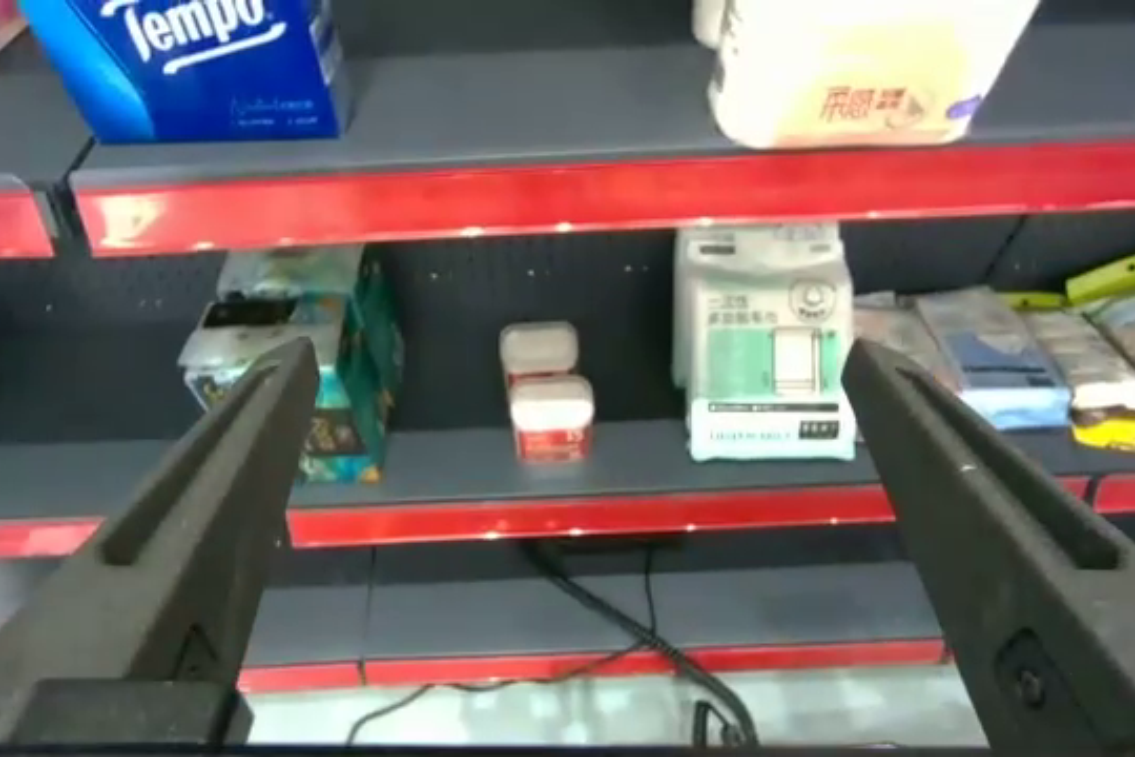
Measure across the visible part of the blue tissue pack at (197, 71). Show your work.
Real size ≈ 15.9 cm
Edge pixels: (59, 71), (343, 71)
Size in pixels = 343 - 59 = 284 px
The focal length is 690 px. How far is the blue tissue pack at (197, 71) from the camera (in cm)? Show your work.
Depth = focal length × real size / size in pixels = 690 × 15.9 / 284 = 38.6 cm
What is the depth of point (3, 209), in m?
0.402
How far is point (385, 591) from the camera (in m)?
0.979
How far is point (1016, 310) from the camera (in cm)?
83.6
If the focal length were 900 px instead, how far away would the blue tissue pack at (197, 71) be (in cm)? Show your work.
Depth = focal length × real size / size in pixels = 900 × 15.9 / 284 = 50.4 cm
